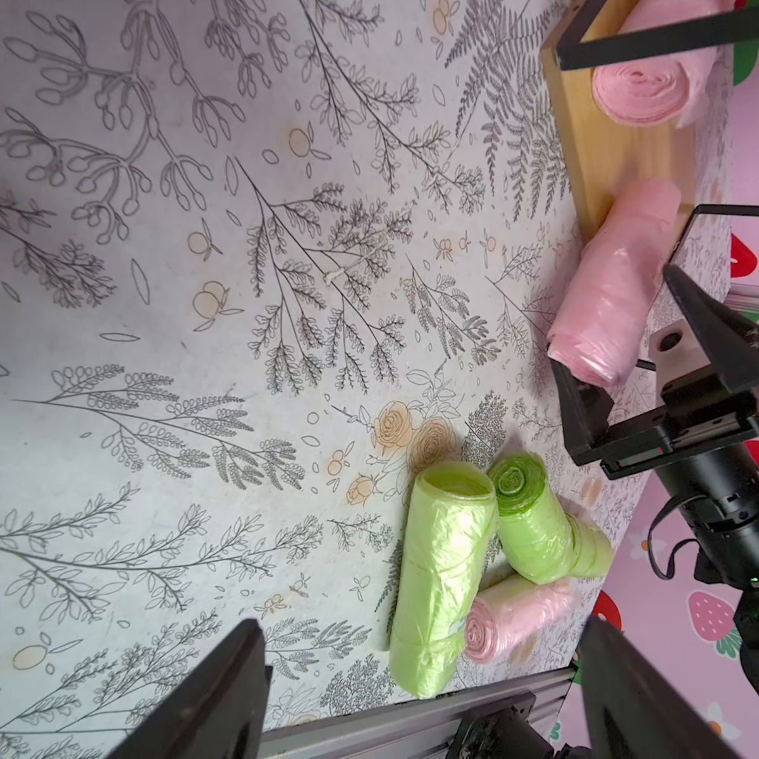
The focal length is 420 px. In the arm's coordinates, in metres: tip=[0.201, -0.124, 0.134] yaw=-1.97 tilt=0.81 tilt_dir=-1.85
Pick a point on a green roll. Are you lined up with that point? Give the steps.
Green roll: pixel (452, 510)
Going straight down, the gripper lands at: (214, 444)
Error right in the picture ≈ 0.106 m
Error up in the picture ≈ -0.068 m
Picture right, in the arm's axes = (cos(yaw), sin(yaw)) = (cos(-1.97), sin(-1.97)) = (-0.389, -0.921)
Picture up, in the arm's axes = (-sin(yaw), cos(yaw)) = (0.921, -0.389)
Move = error right × picture right + error up × picture up = 0.106 × (-0.389, -0.921) + (-0.068) × (0.921, -0.389) = (-0.104, -0.071) m
Goal = tip + move = (0.201, -0.124) + (-0.104, -0.071) = (0.097, -0.195) m
Distance to move = √((-0.104)² + (-0.071)²) = 0.126 m
Lined up (within 0.02 m)? 0.126 ≥ 0.02, so no
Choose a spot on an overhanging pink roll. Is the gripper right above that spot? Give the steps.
Overhanging pink roll: pixel (646, 90)
Going straight down, the gripper lands at: (214, 444)
Error right in the picture ≈ 0.274 m
Error up in the picture ≈ 0.149 m
Picture right, in the arm's axes = (cos(yaw), sin(yaw)) = (cos(-1.97), sin(-1.97)) = (-0.389, -0.921)
Picture up, in the arm's axes = (-sin(yaw), cos(yaw)) = (0.921, -0.389)
Move = error right × picture right + error up × picture up = 0.274 × (-0.389, -0.921) + 0.149 × (0.921, -0.389) = (0.031, -0.310) m
Goal = tip + move = (0.201, -0.124) + (0.031, -0.310) = (0.232, -0.434) m
Distance to move = √(0.031² + (-0.310)²) = 0.312 m
Lined up (within 0.02 m)? 0.312 ≥ 0.02, so no
